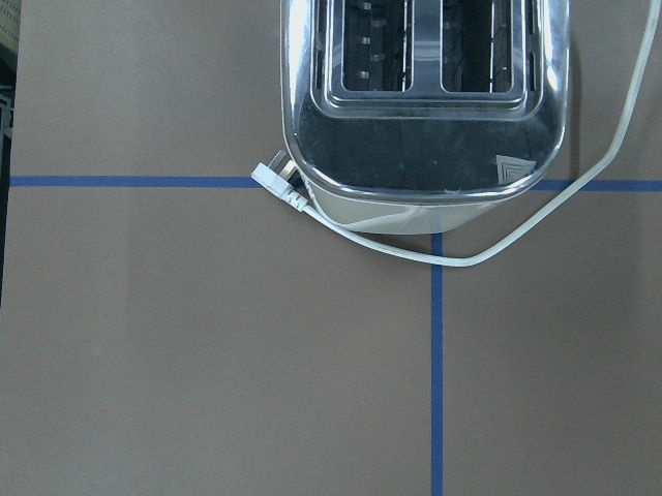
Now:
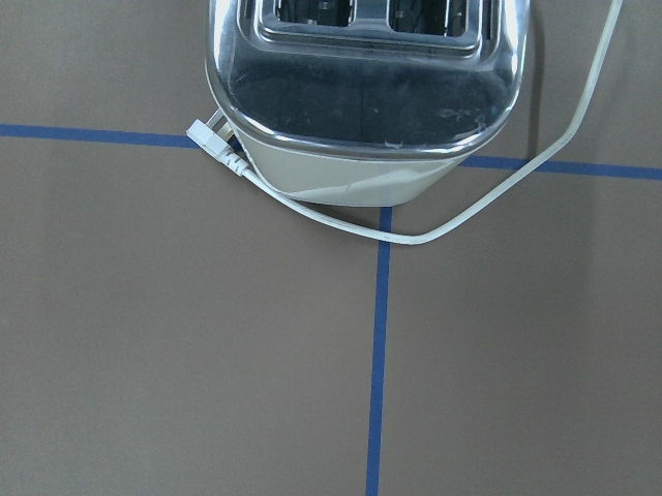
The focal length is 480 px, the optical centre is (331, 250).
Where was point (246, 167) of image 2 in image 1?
[306, 204]
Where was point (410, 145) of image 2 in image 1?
[466, 190]
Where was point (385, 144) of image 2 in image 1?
[444, 191]
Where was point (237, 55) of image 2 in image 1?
[312, 122]
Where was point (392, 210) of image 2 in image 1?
[443, 235]
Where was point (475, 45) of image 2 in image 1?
[521, 98]
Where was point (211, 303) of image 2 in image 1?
[279, 328]
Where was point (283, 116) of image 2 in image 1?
[354, 172]
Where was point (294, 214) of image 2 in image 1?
[351, 243]
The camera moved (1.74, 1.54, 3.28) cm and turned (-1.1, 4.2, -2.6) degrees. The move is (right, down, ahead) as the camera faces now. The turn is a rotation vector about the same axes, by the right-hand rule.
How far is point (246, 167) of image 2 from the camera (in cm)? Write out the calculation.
Same point in image 1: (306, 204)
Lens distortion: small
Without the rotation = (306, 204) rotated by (1.1, -4.2, 2.6) degrees = (273, 192)
Shift in x = 273 - 246 = 27 px
Pixels from centre = 273 - 331 = -58 px
Depth = (focal length * move right - pixels from centre * move ahead) / shift = (480 * 1.74 - (-58) * 3.28) / 27 = (835.2 - (-190.24)) / 27 = 1025.44 / 27 = 38.0 cm
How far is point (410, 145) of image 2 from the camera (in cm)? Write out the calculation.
Same point in image 1: (466, 190)
Lens distortion: small
Without the rotation = (466, 190) rotated by (1.1, -4.2, 2.6) degrees = (432, 187)
Shift in y = 187 - 145 = 42 px
Pixels from centre = 187 - 250 = -63 px
Depth = (focal length * move down - pixels from centre * move ahead) / shift = (480 * 1.54 - (-63) * 3.28) / 42 = (739.2 - (-206.64)) / 42 = 945.84 / 42 = 22.5 cm
